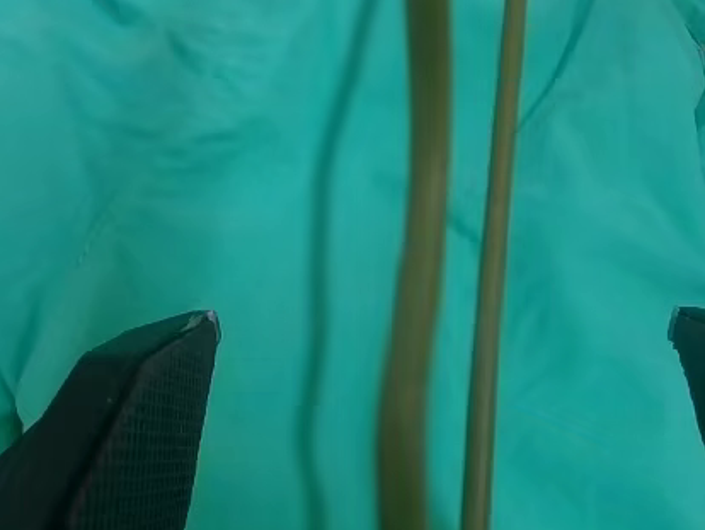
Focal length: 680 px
Of the point at x=574, y=48 and the point at x=331, y=520, the camera is closer to the point at x=331, y=520.
The image puts the point at x=695, y=217 at a depth of 20.8 centimetres.
In this image, the depth of the point at x=159, y=241 is roughly 15.2 centimetres.
Between the point at x=331, y=520 and the point at x=574, y=48, the distance is 15.4 centimetres.
The camera sees the point at x=120, y=266 at a depth of 14.7 centimetres.
The camera depth at the point at x=186, y=111 is 16.8 centimetres.
Going straight from the point at x=103, y=82 to the point at x=120, y=266 covers 5.1 centimetres.
Seen from the camera, the point at x=103, y=82 lies at a depth of 16.8 centimetres.
